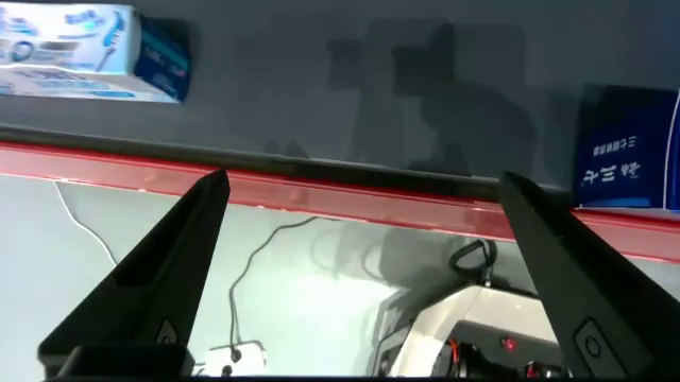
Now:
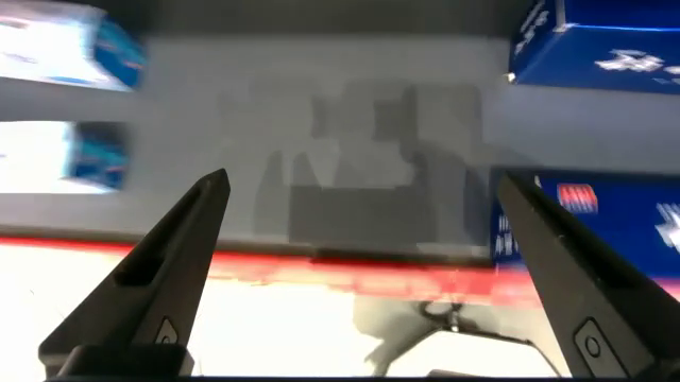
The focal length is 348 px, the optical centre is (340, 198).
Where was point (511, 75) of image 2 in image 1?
out of view
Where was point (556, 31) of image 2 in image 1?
out of view
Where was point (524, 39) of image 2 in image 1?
out of view
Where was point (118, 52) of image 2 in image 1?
out of view
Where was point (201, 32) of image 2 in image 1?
out of view
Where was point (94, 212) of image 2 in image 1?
[155, 125]
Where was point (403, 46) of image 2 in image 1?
out of view
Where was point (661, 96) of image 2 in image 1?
out of view
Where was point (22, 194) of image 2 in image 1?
[78, 101]
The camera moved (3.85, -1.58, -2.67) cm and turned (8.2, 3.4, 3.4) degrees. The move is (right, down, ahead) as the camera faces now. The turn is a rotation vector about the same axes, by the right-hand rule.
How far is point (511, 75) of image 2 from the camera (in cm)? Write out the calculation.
In image 1: out of view, so can't triangulate
Depth ~ 20.5 cm
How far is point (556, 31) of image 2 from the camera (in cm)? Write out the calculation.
In image 1: out of view, so can't triangulate
Depth ~ 16.1 cm
